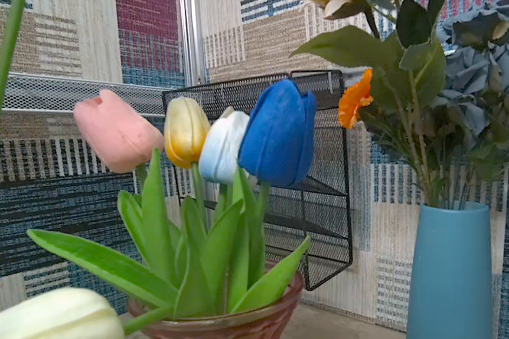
**Suppose this picture is shown in a mirrored, selfie-style preview. Does the pink tulip at (121, 128) appear on the left or right side of the blue tulip at (278, 145)?**
right

**Between the blue tulip at (278, 145) and the yellow tulip at (188, 124), which has the larger pixel column number, counting from the image's left edge: the yellow tulip at (188, 124) or the blue tulip at (278, 145)?**
the blue tulip

**Suppose someone stood far beyond both objects, looking straight back toward the camera. Which would be farther from them, the yellow tulip at (188, 124) or the blue tulip at (278, 145)?**
the blue tulip

